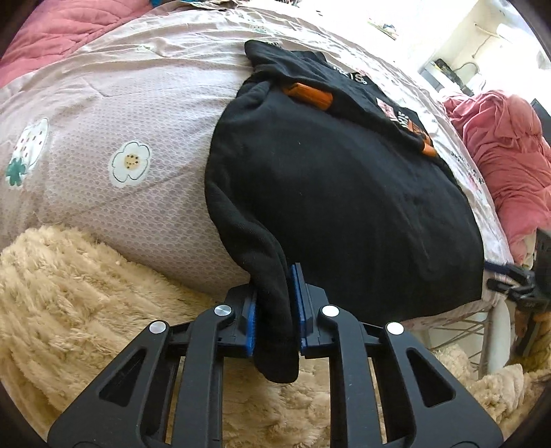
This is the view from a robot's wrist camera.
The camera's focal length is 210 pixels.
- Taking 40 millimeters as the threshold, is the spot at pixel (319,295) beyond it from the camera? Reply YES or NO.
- YES
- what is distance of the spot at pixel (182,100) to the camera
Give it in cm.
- 15.5 centimeters
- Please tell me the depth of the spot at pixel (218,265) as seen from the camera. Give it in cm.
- 12.5 centimeters
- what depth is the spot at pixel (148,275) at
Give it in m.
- 0.108 meters
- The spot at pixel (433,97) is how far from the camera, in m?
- 0.857 meters
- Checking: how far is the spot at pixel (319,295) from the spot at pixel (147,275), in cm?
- 9.8 centimeters
